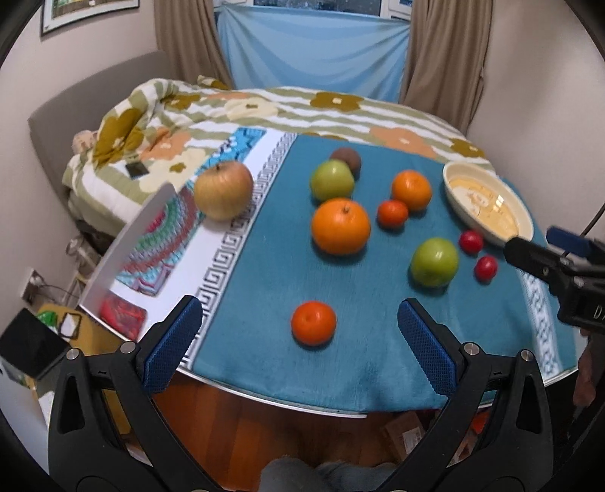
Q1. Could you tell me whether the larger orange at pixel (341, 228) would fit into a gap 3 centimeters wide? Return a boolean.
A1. false

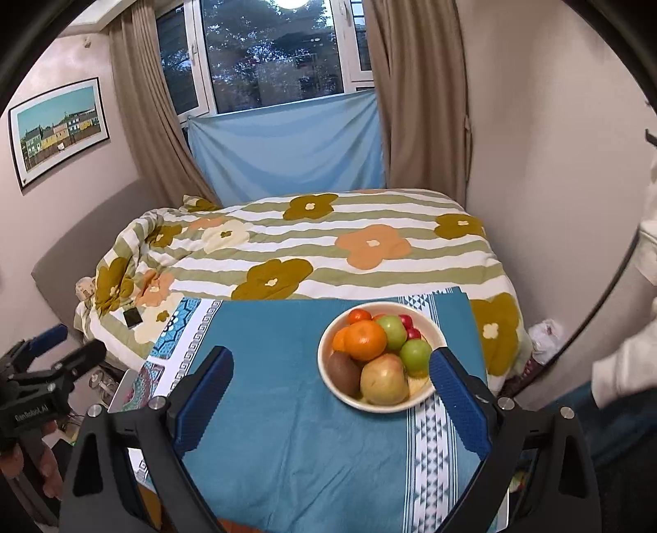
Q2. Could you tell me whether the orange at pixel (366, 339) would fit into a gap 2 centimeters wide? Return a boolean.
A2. false

